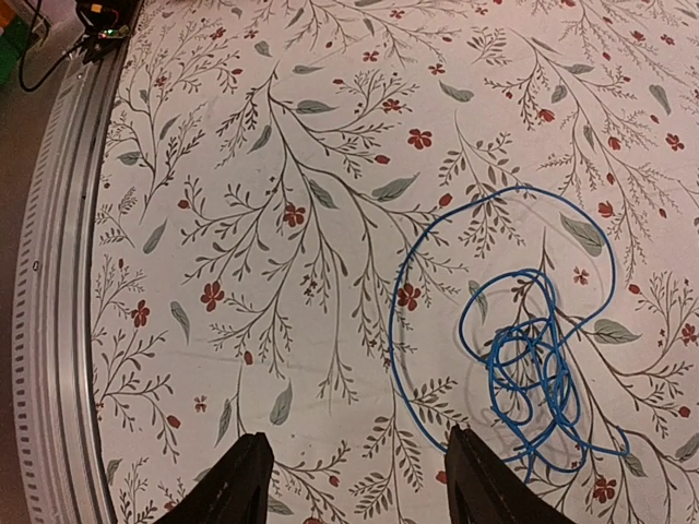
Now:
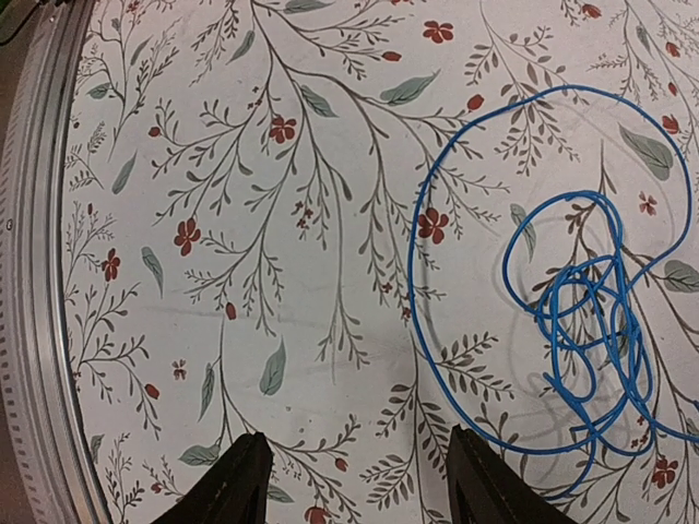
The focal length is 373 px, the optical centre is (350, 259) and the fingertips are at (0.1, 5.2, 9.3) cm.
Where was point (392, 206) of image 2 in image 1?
[378, 282]
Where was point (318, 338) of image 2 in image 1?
[318, 381]
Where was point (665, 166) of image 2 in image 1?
[598, 245]
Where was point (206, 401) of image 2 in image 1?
[223, 430]
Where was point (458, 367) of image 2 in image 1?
[426, 403]
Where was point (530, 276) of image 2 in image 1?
[482, 335]
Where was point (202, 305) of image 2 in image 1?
[224, 352]
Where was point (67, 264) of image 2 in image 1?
[95, 309]
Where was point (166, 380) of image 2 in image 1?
[188, 412]
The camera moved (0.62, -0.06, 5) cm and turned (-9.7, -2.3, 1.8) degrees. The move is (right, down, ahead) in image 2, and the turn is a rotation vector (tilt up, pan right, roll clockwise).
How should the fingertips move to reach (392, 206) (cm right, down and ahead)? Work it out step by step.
In image 1: (378, 282)
Lens distortion: too large to triangulate
Estimated depth: about 15.7 cm
Right of the camera = (x - centre x) * depth / focal length = (392 - 350) * 15.7 / 373 = 1.8 cm
Down from the camera = (y - centre y) * depth / focal length = (206 - 259) * 15.7 / 373 = -2.2 cm
From the fingertips = (right, down, depth) - fingertips = (1.8, -2.2, 15.7) - (0.1, 5.2, 9.3) = (1.7, -7.4, 6.4) cm
Between the fingers? no
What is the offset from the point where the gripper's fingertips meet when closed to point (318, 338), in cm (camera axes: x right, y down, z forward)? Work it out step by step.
In image 1: (318, 381)
Lens distortion: too large to triangulate
Estimated depth: about 15.7 cm
Right of the camera = (x - centre x) * depth / focal length = (318 - 350) * 15.7 / 373 = -1.3 cm
Down from the camera = (y - centre y) * depth / focal length = (338 - 259) * 15.7 / 373 = 3.3 cm
From the fingertips = (right, down, depth) - fingertips = (-1.3, 3.3, 15.7) - (0.1, 5.2, 9.3) = (-1.4, -1.9, 6.4) cm
Between the fingers? no
